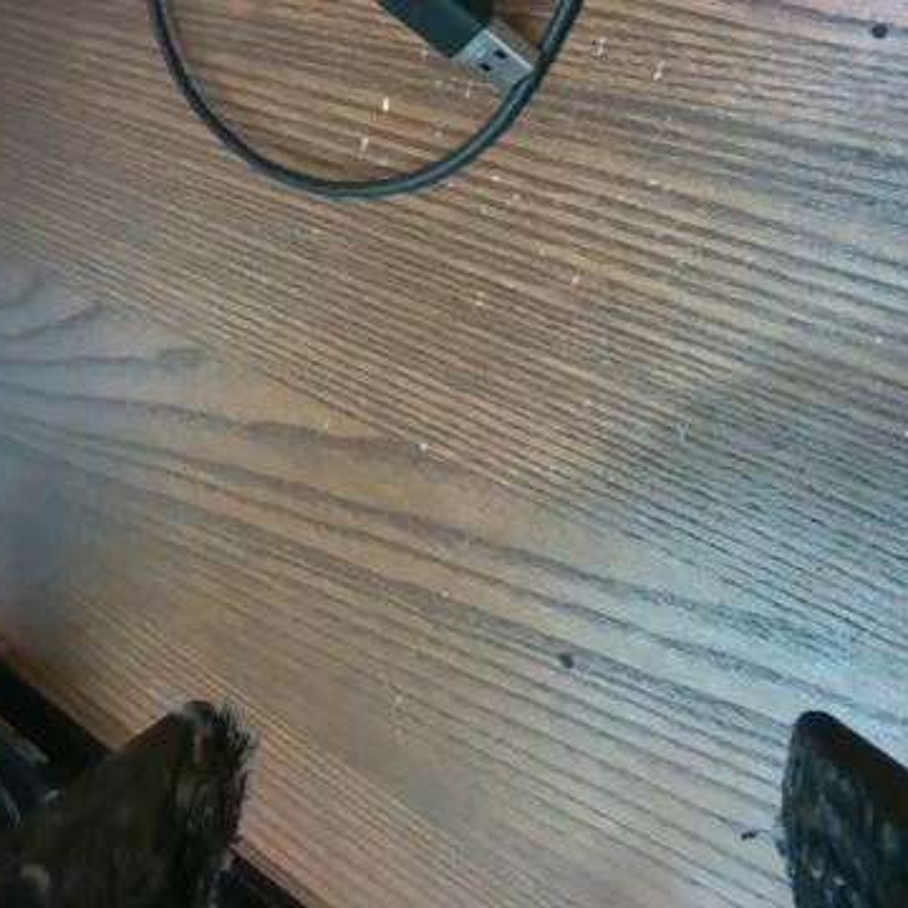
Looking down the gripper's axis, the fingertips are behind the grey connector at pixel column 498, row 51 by 10.3 cm.
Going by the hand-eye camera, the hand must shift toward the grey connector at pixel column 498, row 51 up.
